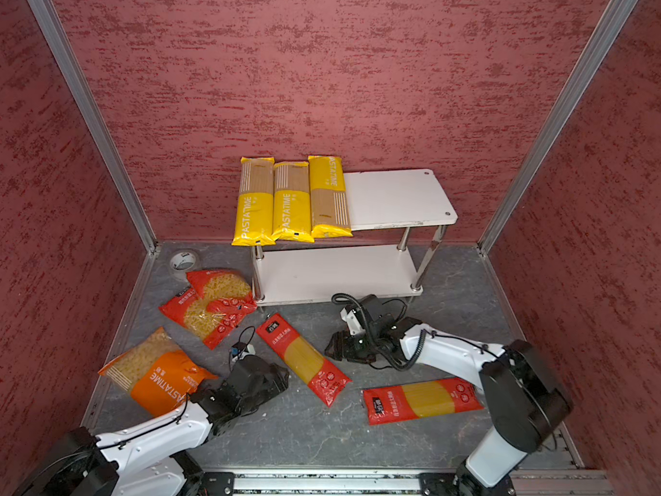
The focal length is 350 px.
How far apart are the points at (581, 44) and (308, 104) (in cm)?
63.0
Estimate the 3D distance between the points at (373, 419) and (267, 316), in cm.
39.6
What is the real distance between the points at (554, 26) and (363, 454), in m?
1.044
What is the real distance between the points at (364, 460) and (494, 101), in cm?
93.1
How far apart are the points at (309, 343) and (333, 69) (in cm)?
68.7
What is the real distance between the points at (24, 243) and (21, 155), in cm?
17.5
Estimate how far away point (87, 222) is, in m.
0.909
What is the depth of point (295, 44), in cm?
77.8
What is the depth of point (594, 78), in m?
0.814
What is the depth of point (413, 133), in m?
0.943
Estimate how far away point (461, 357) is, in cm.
54.1
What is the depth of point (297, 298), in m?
1.005
